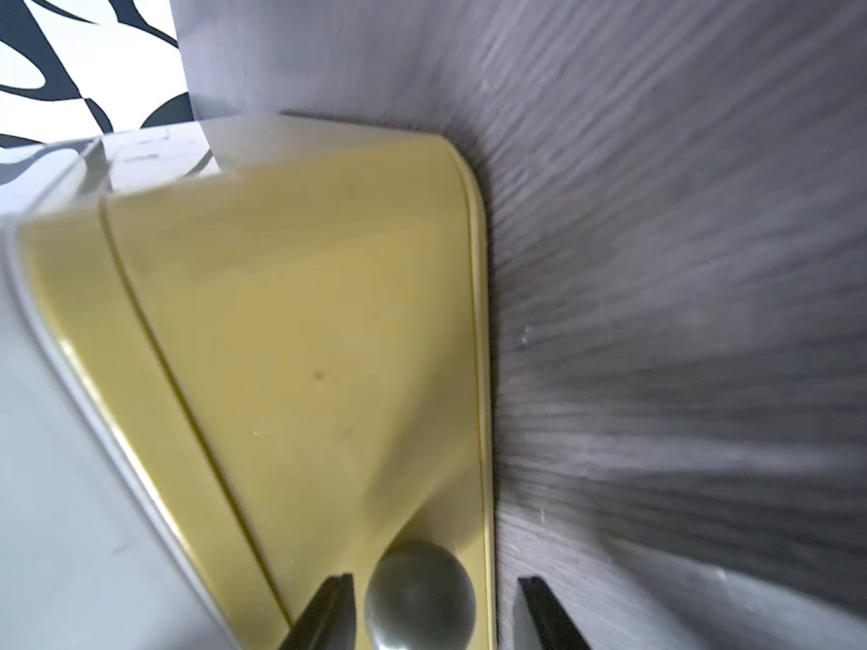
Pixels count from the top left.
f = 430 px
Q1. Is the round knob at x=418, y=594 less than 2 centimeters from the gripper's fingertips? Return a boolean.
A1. true

